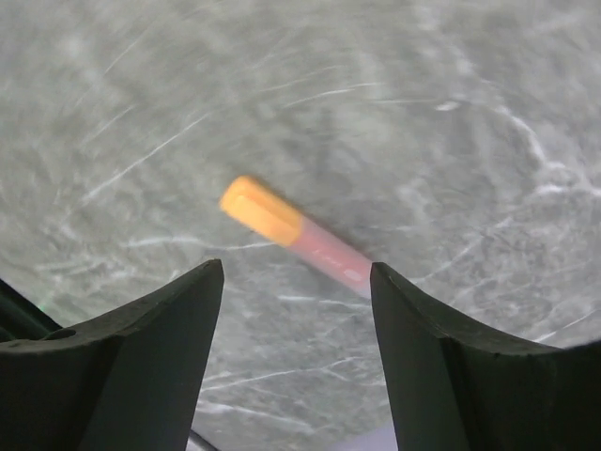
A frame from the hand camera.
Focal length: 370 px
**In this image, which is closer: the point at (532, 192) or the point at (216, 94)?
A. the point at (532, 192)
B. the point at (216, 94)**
B. the point at (216, 94)

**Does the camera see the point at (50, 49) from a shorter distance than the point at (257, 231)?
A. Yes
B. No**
A. Yes

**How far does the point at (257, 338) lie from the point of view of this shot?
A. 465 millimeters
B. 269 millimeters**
B. 269 millimeters

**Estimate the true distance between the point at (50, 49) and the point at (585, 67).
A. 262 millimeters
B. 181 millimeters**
A. 262 millimeters

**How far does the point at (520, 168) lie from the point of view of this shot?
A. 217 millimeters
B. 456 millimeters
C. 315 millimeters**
A. 217 millimeters

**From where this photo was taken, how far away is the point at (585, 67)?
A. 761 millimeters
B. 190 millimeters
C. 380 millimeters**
B. 190 millimeters

